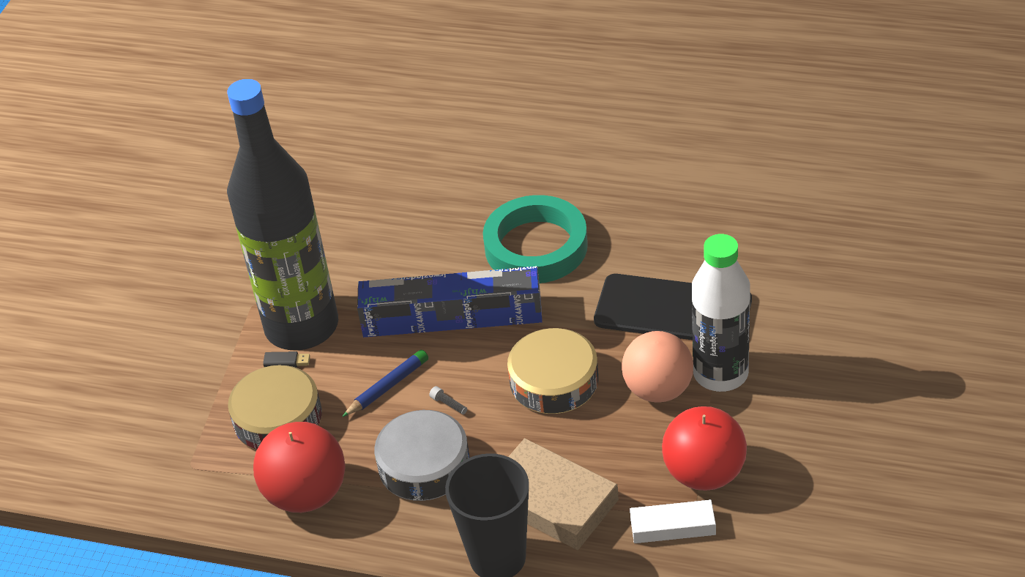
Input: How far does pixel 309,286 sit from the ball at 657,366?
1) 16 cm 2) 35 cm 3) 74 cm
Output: 2) 35 cm
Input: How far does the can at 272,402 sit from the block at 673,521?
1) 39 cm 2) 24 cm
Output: 1) 39 cm
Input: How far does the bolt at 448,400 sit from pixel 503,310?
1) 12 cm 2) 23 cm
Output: 1) 12 cm
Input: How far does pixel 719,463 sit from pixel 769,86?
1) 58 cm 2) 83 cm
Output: 1) 58 cm
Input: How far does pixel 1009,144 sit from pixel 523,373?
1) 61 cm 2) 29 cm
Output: 1) 61 cm
